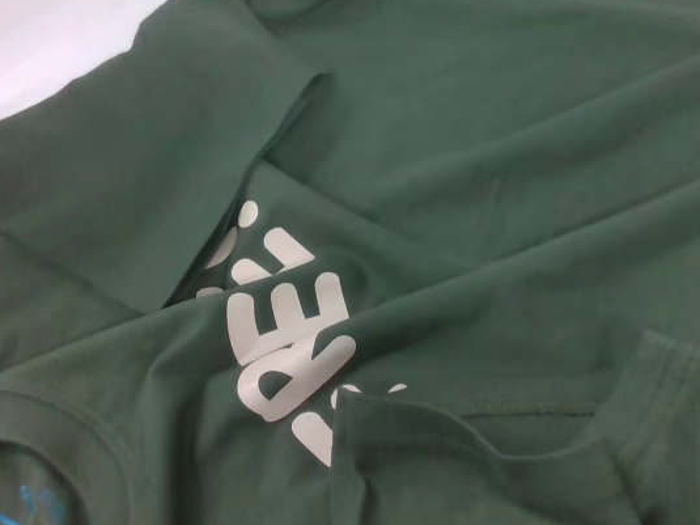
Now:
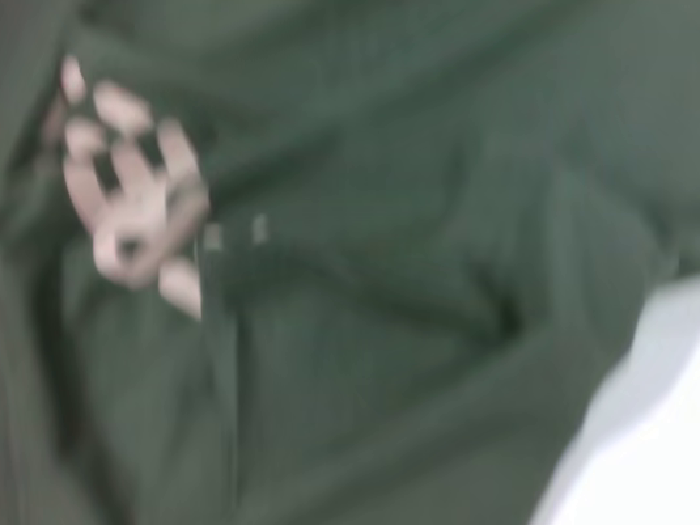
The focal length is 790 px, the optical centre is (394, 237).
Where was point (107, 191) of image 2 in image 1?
[262, 329]
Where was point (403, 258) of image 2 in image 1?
[543, 444]
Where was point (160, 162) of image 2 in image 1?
[315, 309]
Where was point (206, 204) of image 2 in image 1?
[351, 352]
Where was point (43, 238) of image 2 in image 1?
[195, 365]
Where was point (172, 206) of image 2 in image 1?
[319, 350]
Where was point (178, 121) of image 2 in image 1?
[337, 275]
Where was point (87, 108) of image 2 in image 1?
[256, 248]
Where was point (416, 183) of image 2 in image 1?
[564, 368]
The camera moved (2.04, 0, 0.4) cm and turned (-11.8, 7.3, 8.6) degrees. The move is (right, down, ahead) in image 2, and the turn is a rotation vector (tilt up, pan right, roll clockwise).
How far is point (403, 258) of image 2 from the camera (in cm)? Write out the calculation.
In image 1: (543, 444)
Lens distortion: small
Corrected for the turn = (543, 444) rotated by (11.8, -7.3, -8.6) degrees = (454, 259)
Disparity in x = 454 - 403 = 51 px
Pixels from centre = 454 - 394 = 60 px
Depth = (focal length * move right - pixels from centre * move ahead) / disparity = (790 * 2.04 - 60 * 0.4) / 51 = (1611.6 - 24) / 51 = 1587.6 / 51 = 31.1 cm
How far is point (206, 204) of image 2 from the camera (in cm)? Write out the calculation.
In image 1: (351, 352)
Lens distortion: small
Corrected for the turn = (351, 352) rotated by (11.8, -7.3, -8.6) degrees = (255, 202)
Disparity in x = 255 - 206 = 49 px
Pixels from centre = 255 - 394 = -139 px
Depth = (focal length * move right - pixels from centre * move ahead) / disparity = (790 * 2.04 - (-139) * 0.4) / 49 = (1611.6 - (-55.6)) / 49 = 1667.2 / 49 = 34.0 cm
